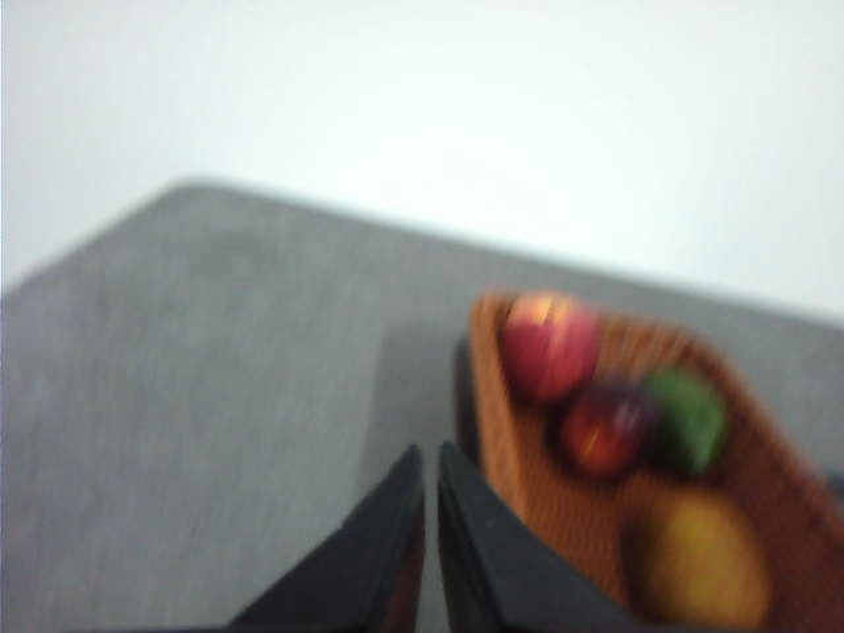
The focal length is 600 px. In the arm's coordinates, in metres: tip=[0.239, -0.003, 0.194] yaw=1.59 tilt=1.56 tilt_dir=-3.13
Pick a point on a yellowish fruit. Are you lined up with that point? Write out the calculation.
Yellowish fruit: at (699, 561)
Where the gripper would land if lowered straight down: below the image
Error right in the image ≈ 0.148 m
Error up in the image ≈ 0.113 m
Image right, in the arm's axes = (cos(yaw), sin(yaw)) = (cos(1.59), sin(1.59)) = (-0.019, 1.000)
Image up, in the arm's axes = (-sin(yaw), cos(yaw)) = (-1.000, -0.019)
Move = error right × image right + error up × image up = 0.148 × (-0.019, 1.000) + 0.113 × (-1.000, -0.019) = (-0.116, 0.146) m
Goal = tip + move = (0.239, -0.003) + (-0.116, 0.146) = (0.123, 0.143) m
Length of the move = √((-0.116)² + 0.146²) = 0.186 m
Lined up (within 0.02 m)? 0.186 ≥ 0.02, so no
